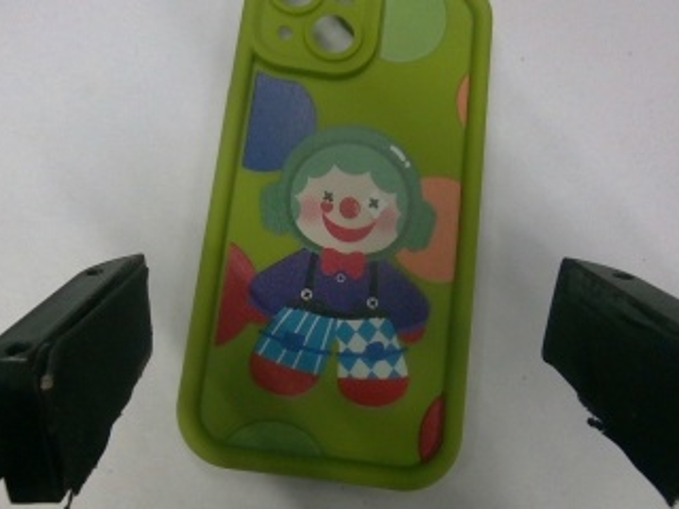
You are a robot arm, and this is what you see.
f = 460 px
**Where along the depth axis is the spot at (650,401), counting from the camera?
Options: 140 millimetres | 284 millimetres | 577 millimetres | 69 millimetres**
69 millimetres

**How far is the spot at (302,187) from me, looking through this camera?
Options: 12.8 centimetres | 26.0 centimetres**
12.8 centimetres

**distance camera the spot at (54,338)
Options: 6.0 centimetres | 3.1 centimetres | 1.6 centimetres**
6.0 centimetres

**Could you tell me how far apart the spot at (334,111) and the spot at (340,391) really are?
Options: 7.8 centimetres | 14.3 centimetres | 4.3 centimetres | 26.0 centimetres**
7.8 centimetres

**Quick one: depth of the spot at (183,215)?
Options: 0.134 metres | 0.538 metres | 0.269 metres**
0.134 metres

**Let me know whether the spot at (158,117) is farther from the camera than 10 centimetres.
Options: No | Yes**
Yes

